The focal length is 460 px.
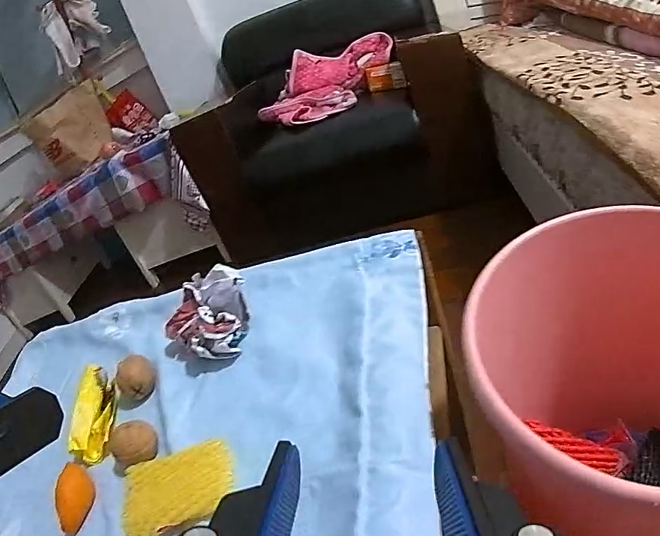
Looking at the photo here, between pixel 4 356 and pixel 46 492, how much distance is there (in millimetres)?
1989

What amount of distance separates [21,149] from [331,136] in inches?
73.92

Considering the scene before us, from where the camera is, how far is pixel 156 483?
25.0cm

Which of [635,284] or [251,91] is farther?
[251,91]

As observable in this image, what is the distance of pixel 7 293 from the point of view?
1788mm

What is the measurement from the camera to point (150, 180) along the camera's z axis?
1.45 metres

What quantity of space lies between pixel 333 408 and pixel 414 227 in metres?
1.15

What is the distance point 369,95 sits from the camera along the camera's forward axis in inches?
57.99

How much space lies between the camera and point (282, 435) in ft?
0.88

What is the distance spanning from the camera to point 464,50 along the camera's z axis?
3.721 feet

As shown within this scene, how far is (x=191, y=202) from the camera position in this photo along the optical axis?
1432 mm

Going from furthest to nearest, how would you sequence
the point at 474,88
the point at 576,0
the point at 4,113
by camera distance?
the point at 4,113, the point at 474,88, the point at 576,0

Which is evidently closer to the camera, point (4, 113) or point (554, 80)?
point (554, 80)

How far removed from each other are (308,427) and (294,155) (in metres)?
1.16

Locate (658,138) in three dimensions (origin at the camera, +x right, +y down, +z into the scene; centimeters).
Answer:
(34.9, -15.7, 39.6)

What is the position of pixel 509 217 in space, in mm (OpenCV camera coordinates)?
(508, -155, 1242)

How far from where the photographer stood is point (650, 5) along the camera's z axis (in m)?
0.60

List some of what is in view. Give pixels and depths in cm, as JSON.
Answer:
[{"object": "bin", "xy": [651, 384], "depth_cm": 30.0}]
